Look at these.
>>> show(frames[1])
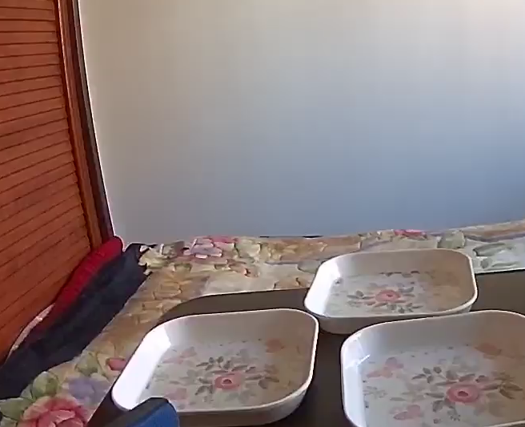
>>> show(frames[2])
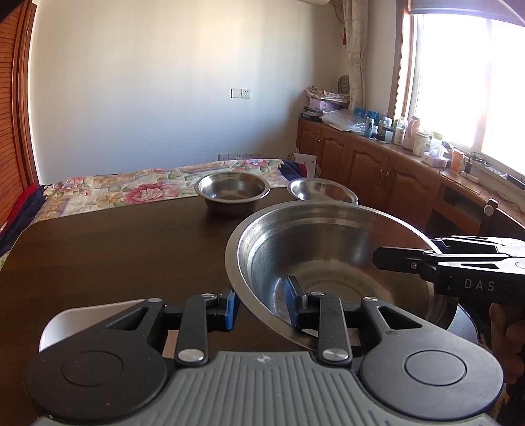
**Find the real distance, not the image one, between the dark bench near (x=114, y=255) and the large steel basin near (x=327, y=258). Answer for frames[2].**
~11.2 inches

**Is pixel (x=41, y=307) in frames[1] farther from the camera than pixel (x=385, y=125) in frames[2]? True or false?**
False

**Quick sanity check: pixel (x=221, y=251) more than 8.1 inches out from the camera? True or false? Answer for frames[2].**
True

